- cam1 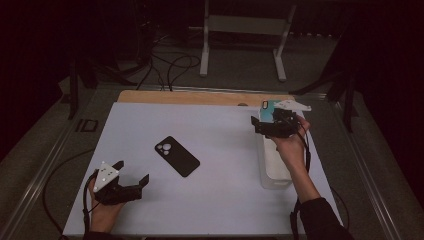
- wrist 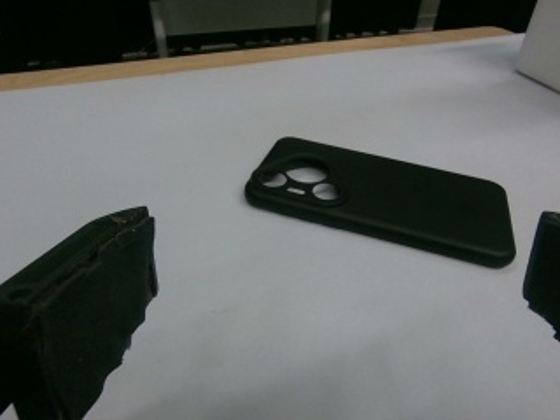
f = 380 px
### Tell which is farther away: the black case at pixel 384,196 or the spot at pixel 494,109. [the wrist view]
spot at pixel 494,109

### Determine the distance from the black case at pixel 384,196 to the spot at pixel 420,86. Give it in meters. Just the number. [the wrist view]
0.217

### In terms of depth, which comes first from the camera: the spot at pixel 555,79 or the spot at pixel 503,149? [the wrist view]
spot at pixel 503,149

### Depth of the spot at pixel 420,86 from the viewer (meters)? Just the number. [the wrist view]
0.394

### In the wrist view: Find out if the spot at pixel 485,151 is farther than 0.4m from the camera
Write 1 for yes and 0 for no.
0

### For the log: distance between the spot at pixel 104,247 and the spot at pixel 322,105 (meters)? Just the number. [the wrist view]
0.306

